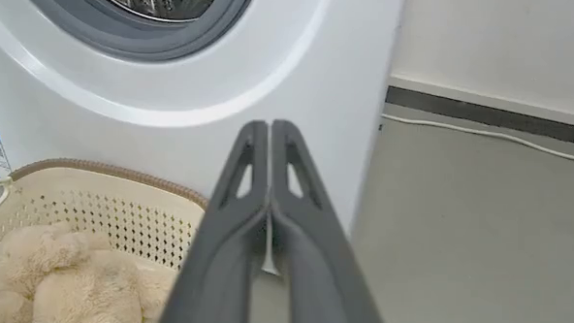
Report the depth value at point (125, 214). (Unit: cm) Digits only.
65.7

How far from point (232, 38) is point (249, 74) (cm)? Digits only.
4.2

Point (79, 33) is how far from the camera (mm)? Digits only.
542

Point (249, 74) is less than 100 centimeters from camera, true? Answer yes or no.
Yes.

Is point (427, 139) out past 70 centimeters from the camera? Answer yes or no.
Yes.

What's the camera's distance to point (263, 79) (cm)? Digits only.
49.6

